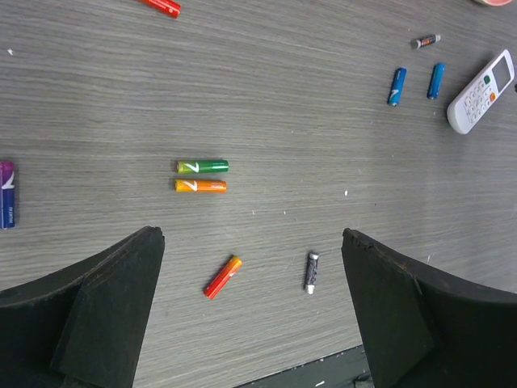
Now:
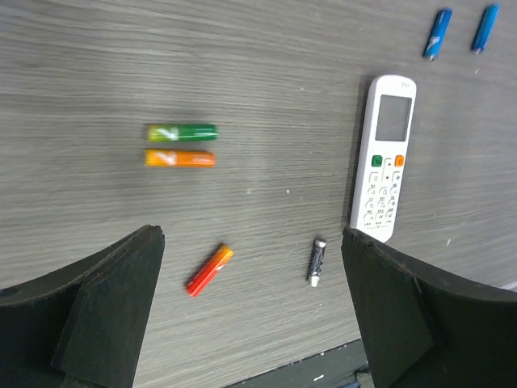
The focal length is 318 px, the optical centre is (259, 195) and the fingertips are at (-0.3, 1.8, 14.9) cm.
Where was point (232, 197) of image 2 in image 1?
[240, 217]
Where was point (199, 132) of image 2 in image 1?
[214, 165]
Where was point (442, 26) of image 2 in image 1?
[400, 80]
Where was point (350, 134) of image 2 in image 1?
[333, 166]
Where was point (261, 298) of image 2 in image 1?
[266, 304]
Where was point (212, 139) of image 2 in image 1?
[224, 171]
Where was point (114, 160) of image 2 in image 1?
[152, 188]
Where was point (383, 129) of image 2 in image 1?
[359, 161]
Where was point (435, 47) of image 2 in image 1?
[396, 96]
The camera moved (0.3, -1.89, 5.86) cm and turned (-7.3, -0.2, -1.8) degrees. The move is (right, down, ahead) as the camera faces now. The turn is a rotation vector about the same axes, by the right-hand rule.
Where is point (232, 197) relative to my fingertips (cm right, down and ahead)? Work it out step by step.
Match in image 1: (240, 217)
Lens distortion: small
With the camera's turn undone = (240, 217) rotated by (7.3, 0.2, 1.8) degrees = (241, 176)
Shift in y = 176 - 197 = -21 px
Pixels from centre = 176 - 195 = -19 px
Depth = (focal length · move down - pixels from centre · move ahead) / shift = (318 · (-1.89) - (-19) · 5.86) / (-21) = (-601.02 - (-111.34)) / (-21) = -489.68 / (-21) = 23.3 cm
Right of the camera = (x - centre x) · depth / focal length = (232 - 259) · 23.3 / 318 = -2.0 cm
Down from the camera = (y - centre y) · depth / focal length = (197 - 195) · 23.3 / 318 = 0.1 cm
Offset = (right, down, depth) - fingertips = (-2.0, 0.1, 23.3) - (-0.3, 1.8, 14.9) = (-1.7, -1.7, 8.4) cm
If I closed now, would that point be between the fingertips? no
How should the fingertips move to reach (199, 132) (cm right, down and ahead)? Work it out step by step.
Match in image 1: (214, 165)
Lens distortion: small
With the camera's turn undone = (214, 165) rotated by (7.3, 0.2, 1.8) degrees = (216, 122)
Shift in x = 216 - 199 = 17 px
Pixels from centre = 216 - 259 = -43 px
Depth = (focal length · move right - pixels from centre · move ahead) / shift = (318 · 0.3 - (-43) · 5.86) / 17 = (95.4 - (-251.98)) / 17 = 347.38 / 17 = 20.4 cm
Right of the camera = (x - centre x) · depth / focal length = (199 - 259) · 20.4 / 318 = -3.8 cm
Down from the camera = (y - centre y) · depth / focal length = (132 - 195) · 20.4 / 318 = -4.0 cm
Offset = (right, down, depth) - fingertips = (-3.8, -4.0, 20.4) - (-0.3, 1.8, 14.9) = (-3.5, -5.8, 5.5) cm
If I closed now, would that point be between the fingertips? no
